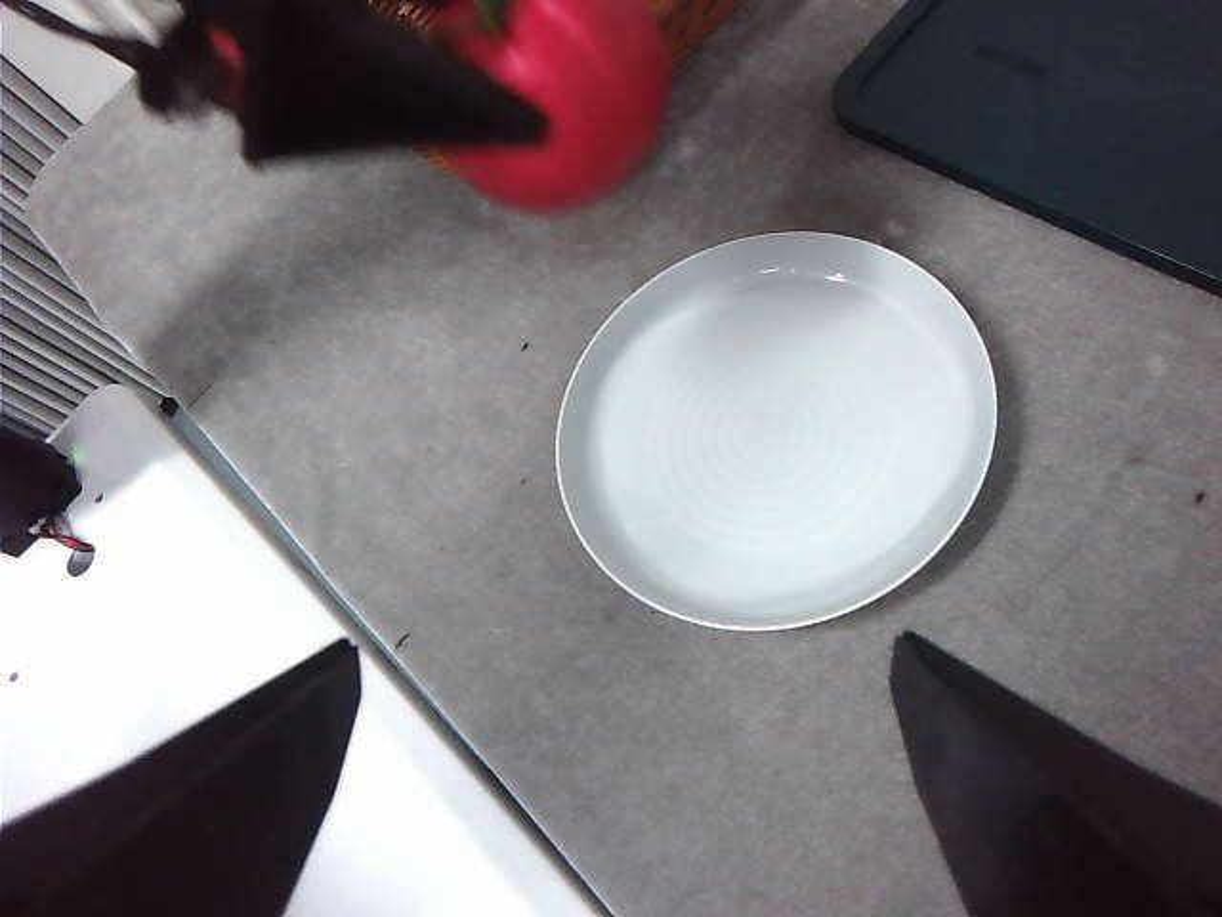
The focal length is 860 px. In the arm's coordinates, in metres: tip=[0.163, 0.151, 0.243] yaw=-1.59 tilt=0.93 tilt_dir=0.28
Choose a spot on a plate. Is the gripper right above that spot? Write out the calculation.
Plate: at (778, 430)
Where the gripper would land: (853, 828)
Gap right in the image: about -0.012 m
Gap up in the image: about 0.158 m
Image right, in the arm's axes = (cos(yaw), sin(yaw)) = (cos(-1.59), sin(-1.59)) = (-0.019, -1.000)
Image up, in the arm's axes = (-sin(yaw), cos(yaw)) = (1.000, -0.019)
Move = gap right * image right + gap up * image up = -0.012 * (-0.019, -1.000) + 0.158 * (1.000, -0.019) = (0.158, 0.009) m
New position = tip + move = (0.163, 0.151) + (0.158, 0.009) = (0.321, 0.160) m
Length of the move = sqrt(0.158^2 + 0.009^2) = 0.158 m
Lined up (within 0.02 m)? 0.158 >= 0.02, so no
